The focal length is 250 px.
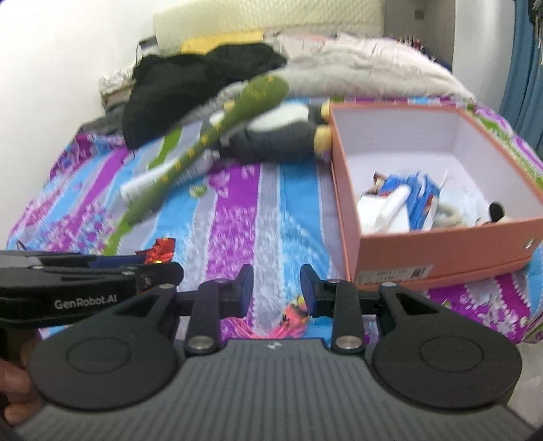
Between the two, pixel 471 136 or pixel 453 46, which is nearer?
pixel 471 136

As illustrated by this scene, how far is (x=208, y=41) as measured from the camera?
5.002ft

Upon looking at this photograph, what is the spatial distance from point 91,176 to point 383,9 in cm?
219.5

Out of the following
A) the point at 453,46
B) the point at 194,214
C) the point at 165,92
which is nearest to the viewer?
the point at 194,214

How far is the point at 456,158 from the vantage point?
0.46m

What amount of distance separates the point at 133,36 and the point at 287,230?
88.31 inches

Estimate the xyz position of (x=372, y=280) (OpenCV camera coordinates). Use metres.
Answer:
(0.109, 0.080, 0.262)

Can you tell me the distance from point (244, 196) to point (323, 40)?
111.1 centimetres

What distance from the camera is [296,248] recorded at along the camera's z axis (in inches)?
14.11

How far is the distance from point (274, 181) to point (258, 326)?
11.35 inches

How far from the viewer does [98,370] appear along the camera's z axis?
1.48 inches

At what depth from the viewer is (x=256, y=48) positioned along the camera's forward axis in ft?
3.06

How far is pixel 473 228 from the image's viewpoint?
0.645 feet

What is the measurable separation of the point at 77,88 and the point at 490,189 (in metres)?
2.17

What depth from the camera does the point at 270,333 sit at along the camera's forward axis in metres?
0.28

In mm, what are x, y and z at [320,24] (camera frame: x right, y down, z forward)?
(343, -1402, 1517)

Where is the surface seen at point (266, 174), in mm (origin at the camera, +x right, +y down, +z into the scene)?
(-18, -70, 505)

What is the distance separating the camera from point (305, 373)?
46 mm

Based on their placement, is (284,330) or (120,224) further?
(120,224)

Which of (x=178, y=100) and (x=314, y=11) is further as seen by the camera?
(x=314, y=11)

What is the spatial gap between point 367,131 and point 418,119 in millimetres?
119

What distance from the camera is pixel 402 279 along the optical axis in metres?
0.26

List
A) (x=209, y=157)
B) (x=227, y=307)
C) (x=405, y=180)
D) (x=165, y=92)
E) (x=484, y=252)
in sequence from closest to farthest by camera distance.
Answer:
(x=227, y=307)
(x=484, y=252)
(x=405, y=180)
(x=209, y=157)
(x=165, y=92)
